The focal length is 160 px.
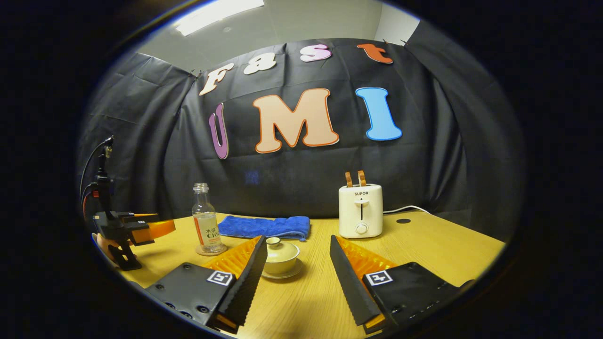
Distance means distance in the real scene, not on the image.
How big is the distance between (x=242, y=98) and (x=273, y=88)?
21.1cm

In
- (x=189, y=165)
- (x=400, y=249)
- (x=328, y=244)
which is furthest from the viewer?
(x=189, y=165)

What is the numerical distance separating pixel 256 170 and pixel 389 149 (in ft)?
2.072

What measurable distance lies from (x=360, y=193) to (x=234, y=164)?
655 millimetres

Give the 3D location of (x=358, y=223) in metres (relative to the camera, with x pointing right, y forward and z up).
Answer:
(0.159, 0.380, -0.158)

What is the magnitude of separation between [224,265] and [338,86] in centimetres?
82.2

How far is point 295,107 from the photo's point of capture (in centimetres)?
67.4

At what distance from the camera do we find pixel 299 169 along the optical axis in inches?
26.52

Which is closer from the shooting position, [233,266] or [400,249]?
[233,266]

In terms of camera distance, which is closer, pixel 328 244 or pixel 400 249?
pixel 400 249

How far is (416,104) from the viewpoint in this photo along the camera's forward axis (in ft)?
1.598

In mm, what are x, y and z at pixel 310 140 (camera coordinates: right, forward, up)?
(41, 653, 169)

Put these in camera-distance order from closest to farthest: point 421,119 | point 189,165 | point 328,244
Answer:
point 328,244 → point 421,119 → point 189,165

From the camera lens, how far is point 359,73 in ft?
1.923

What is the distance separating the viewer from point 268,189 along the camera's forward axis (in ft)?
2.366

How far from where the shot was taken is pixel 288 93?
0.694 m

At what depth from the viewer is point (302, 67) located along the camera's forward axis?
27.27 inches

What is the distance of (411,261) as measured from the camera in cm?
19.3

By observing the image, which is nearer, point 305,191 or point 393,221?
point 393,221

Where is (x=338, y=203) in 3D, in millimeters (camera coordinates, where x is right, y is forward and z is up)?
(163, 645, -152)

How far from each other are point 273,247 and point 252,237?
0.240m

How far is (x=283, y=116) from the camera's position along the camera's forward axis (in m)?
0.681

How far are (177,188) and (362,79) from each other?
148.7cm
